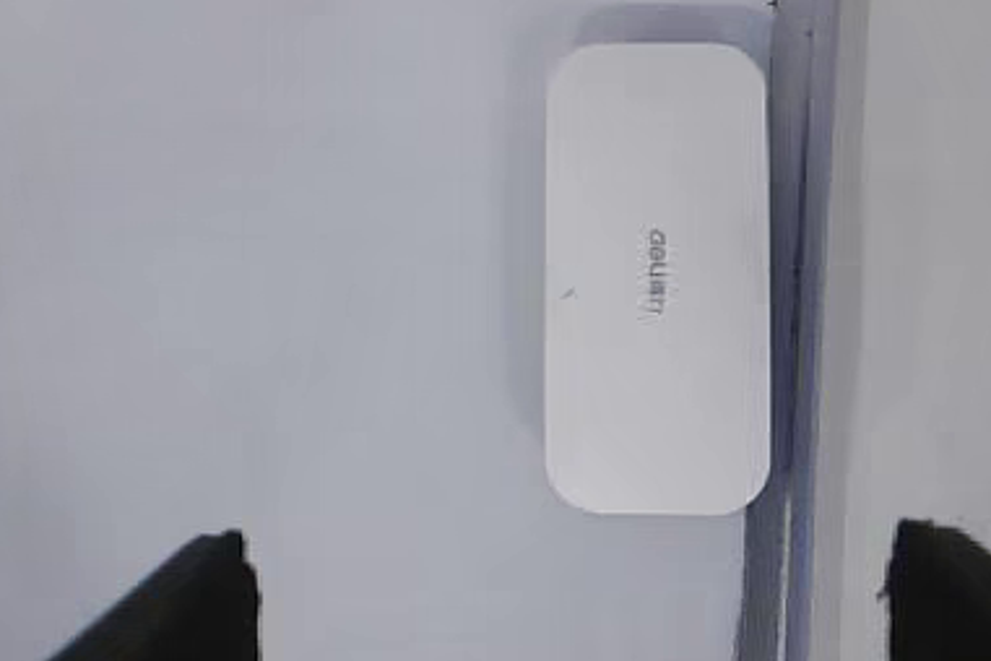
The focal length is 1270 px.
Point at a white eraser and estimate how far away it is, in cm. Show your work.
Position in the image: (659, 196)
Edge pixels: (658, 45), (658, 513)
Size in the image = 513 − 45 = 468 px
Actual size ≈ 12.9 cm
Distance from the camera = focal length × actual size / size in the image = 1270 × 12.9 / 468 = 35.0 cm
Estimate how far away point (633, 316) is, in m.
0.344
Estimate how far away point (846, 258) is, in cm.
38.0
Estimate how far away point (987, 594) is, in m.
0.102
